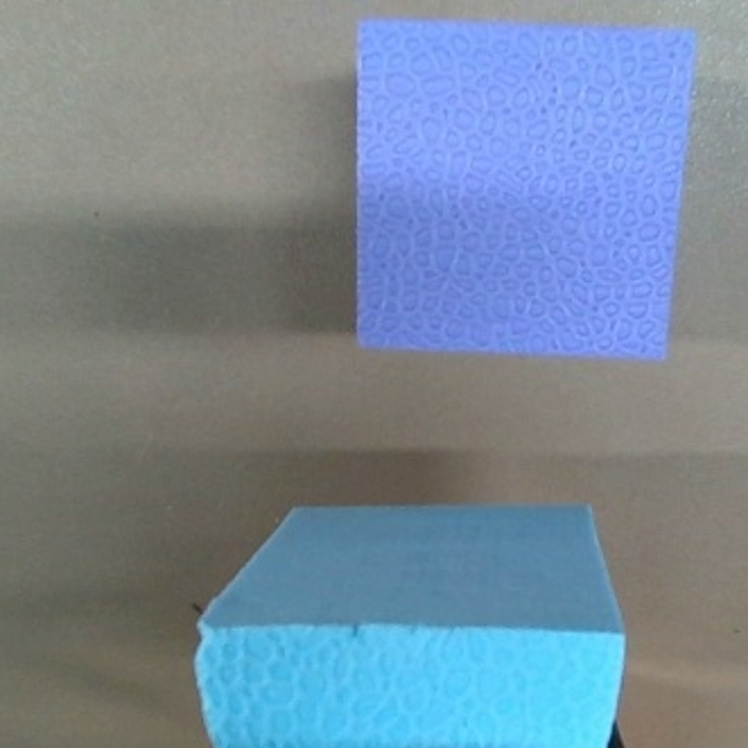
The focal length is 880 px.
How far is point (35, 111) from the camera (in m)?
0.210
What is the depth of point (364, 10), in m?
0.201
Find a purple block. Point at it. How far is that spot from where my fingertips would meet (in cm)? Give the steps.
Where the fingertips would meet: at (431, 746), depth ≈ 16.4 cm
Purple block: at (525, 186), depth ≈ 15.1 cm
Forward = object depth - fingertip depth = 15.1 - 16.4 = -1.3 cm
Right of the fingertips ≈ 1.7 cm
Down from the fingertips ≈ -10.1 cm
Total distance = √(forward² + right² + down²) = √((-1.3)² + 1.7² + (-10.1)²) = 10.3 cm
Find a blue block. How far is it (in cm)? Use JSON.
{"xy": [419, 651], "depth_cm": 11.9}
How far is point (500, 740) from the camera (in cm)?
12.3
